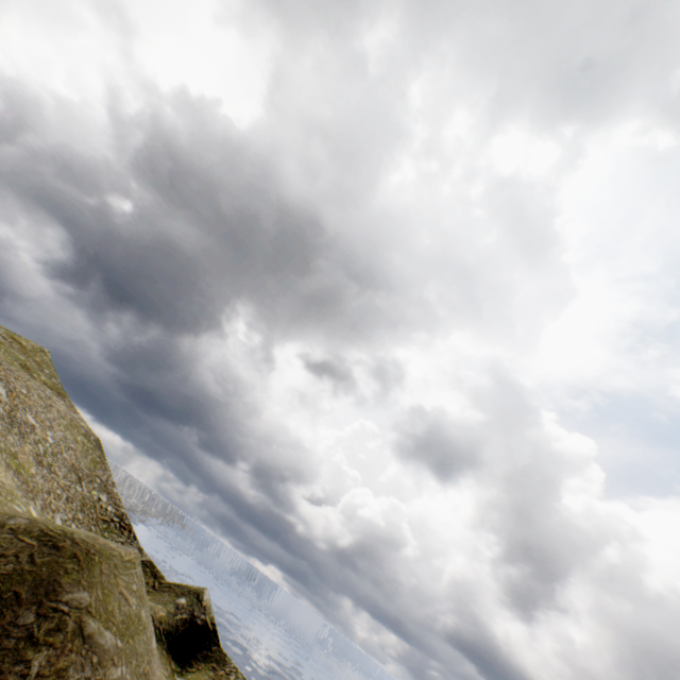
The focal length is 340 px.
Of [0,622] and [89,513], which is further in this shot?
[89,513]

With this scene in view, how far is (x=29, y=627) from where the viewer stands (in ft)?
46.6

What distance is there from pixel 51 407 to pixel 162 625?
31.6m

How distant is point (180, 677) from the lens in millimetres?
28969

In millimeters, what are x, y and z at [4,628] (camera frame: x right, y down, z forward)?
(-13534, 11646, 13727)

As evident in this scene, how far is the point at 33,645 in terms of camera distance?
13.8 m

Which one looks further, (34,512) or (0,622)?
(34,512)

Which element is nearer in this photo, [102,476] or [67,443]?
[67,443]

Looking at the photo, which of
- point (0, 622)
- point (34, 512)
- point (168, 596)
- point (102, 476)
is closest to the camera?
point (0, 622)

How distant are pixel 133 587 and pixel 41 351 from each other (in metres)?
67.3

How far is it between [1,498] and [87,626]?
1487cm

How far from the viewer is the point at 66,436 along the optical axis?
44438 mm

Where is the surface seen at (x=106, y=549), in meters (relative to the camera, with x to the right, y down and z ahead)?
(-13.52, 12.16, 19.70)

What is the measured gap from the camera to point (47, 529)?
62.4ft

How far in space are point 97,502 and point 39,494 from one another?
9763 millimetres

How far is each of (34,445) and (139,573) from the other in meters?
26.2

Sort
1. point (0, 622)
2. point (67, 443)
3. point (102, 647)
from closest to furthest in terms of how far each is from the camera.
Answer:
point (0, 622) → point (102, 647) → point (67, 443)

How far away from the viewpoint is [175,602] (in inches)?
1334

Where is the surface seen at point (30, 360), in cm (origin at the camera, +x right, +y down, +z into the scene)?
(-5446, 364, 5978)

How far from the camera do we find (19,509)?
80.6ft

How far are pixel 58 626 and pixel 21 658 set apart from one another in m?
1.57

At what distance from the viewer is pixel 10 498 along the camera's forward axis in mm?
24859

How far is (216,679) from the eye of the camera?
30.3 metres
